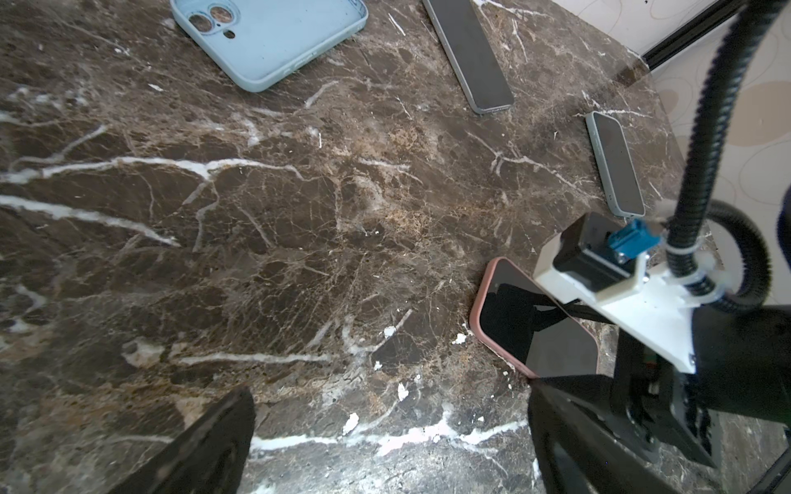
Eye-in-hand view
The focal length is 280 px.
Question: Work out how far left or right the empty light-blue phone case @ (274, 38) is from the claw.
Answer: 9 centimetres left.

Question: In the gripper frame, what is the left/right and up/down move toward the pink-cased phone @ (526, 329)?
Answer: 12 centimetres right and 8 centimetres down.

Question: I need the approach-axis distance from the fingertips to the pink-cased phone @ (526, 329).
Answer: 13 centimetres.

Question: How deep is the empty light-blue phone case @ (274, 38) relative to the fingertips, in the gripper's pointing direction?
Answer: 20 centimetres.

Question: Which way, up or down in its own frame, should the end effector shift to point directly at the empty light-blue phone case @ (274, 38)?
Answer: Up.

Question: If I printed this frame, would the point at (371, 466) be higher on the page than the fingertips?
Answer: No.

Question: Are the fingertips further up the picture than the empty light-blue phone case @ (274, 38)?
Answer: No.

